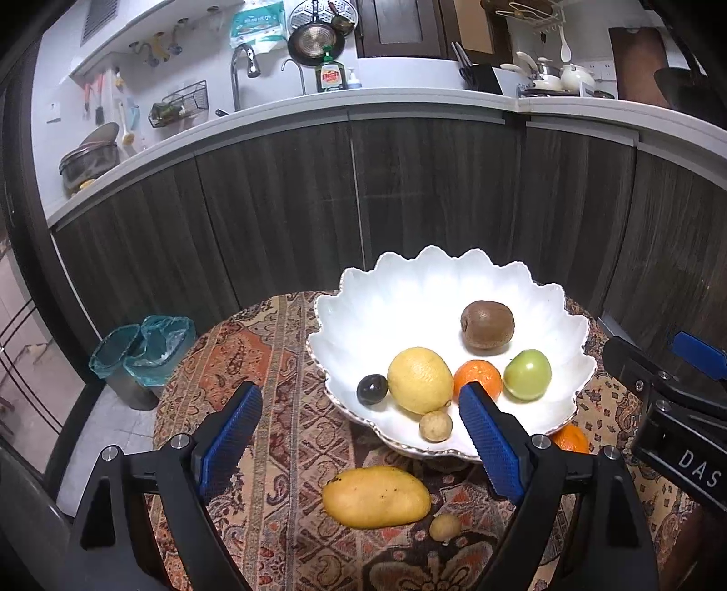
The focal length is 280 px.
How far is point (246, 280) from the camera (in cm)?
76.7
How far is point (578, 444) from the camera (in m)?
0.15
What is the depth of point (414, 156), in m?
0.59
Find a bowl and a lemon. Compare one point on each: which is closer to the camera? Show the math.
Bowl: at (390, 308), depth ≈ 35.1 cm
Lemon: at (420, 378), depth ≈ 21.4 cm
Comparison: 21.4 < 35.1
Answer: lemon
